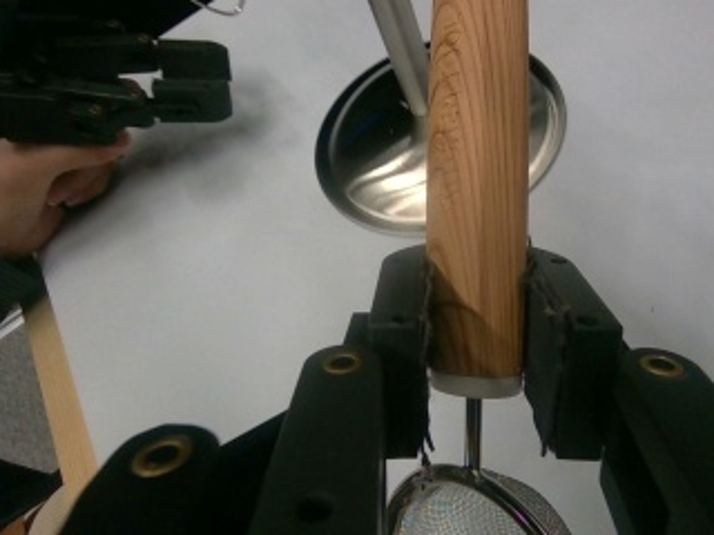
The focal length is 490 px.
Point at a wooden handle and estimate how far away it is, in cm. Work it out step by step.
Position in the image: (476, 179)
Opposite edges: (429, 199), (525, 199)
Span in the image = 525 - 429 = 96 px
Actual span: about 1.9 cm
Distance from the camera = focal length * actual span / span in the image = 490 * 1.9 / 96 = 9.7 cm
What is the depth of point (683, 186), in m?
0.229
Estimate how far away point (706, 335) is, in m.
0.197
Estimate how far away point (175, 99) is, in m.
0.265
